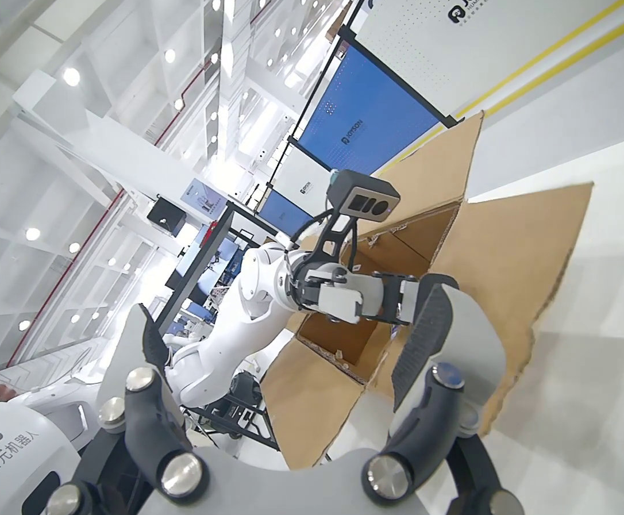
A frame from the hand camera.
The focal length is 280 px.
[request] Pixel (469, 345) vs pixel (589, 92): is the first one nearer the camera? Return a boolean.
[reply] True
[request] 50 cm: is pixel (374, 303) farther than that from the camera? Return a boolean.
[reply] False
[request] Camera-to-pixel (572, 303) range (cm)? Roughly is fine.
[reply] Approx. 31 cm
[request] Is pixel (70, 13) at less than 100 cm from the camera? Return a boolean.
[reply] False
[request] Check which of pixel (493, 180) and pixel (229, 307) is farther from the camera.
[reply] Pixel (493, 180)
